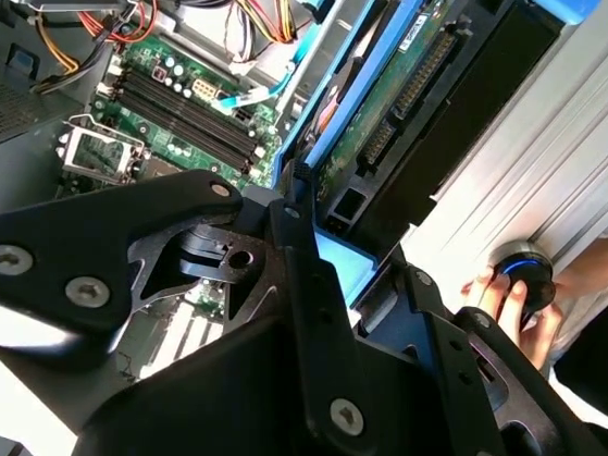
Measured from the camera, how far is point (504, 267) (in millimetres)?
451

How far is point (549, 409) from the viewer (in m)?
0.09

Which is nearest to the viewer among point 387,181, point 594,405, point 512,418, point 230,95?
point 512,418

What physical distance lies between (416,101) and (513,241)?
404mm

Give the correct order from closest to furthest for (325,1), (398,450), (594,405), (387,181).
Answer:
(398,450) → (387,181) → (325,1) → (594,405)

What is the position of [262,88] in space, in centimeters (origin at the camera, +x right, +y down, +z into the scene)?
(-3.2, -10.8, 33.5)

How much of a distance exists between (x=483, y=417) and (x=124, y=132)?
0.41m

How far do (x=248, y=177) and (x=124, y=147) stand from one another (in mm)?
119

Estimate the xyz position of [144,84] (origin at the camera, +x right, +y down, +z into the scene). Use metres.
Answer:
(-0.141, -0.127, 0.383)

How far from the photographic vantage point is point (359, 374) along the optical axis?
73 millimetres

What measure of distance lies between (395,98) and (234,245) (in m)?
0.06

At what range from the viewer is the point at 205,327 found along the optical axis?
484mm

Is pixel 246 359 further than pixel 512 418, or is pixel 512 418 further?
pixel 512 418

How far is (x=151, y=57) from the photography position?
37.8 centimetres

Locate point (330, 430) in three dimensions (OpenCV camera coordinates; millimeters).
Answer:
(4, 29, 61)

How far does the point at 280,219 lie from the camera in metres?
0.11

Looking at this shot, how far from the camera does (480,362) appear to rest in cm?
11.2

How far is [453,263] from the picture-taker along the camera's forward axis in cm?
48.1

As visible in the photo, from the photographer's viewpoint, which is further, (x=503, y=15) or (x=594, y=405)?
(x=594, y=405)

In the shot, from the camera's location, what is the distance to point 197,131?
1.315 ft

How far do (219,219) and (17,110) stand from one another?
331 millimetres

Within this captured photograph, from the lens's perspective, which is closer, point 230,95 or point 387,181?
point 387,181
